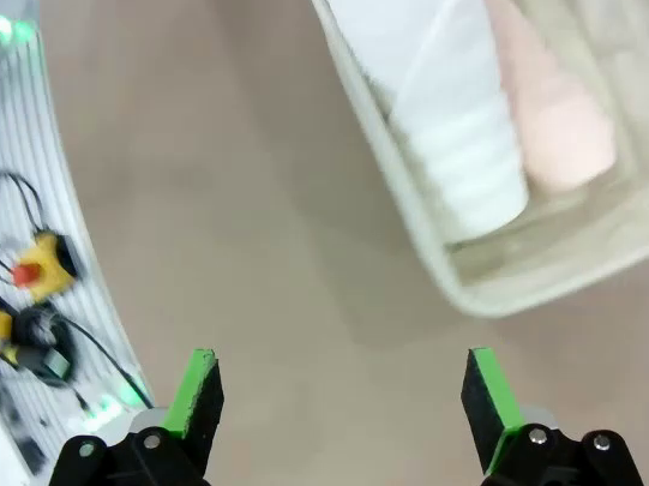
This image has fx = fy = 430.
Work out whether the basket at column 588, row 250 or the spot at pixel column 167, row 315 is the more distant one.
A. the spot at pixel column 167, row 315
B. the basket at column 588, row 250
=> A
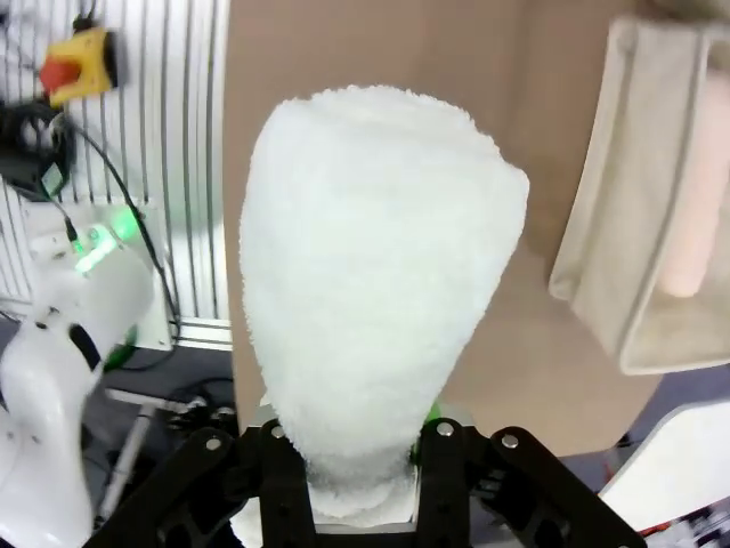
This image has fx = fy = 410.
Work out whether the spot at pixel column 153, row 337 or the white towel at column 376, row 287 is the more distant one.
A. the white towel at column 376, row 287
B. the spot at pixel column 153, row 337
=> B
